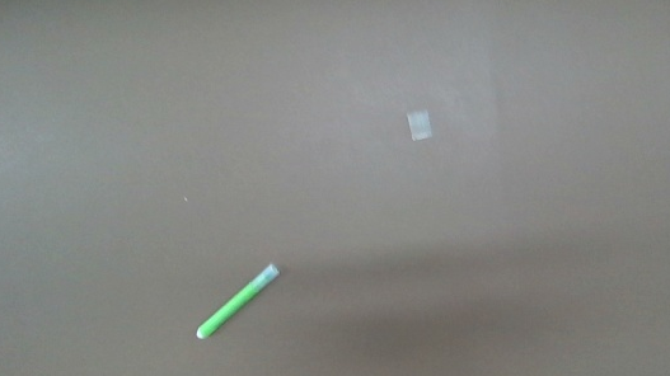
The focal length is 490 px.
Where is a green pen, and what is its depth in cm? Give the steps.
Pixel: (240, 299)
Edges: (197, 337), (276, 267)
Size in pixels = √((276 - 197)² + (337 - 267)²) = 106 px
Real size ≈ 13.7 cm
Distance = focal length × real size / size in pixels = 490 × 13.7 / 106 = 63.3 cm
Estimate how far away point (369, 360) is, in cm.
61.5
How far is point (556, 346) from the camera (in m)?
0.598
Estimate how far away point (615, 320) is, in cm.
59.1
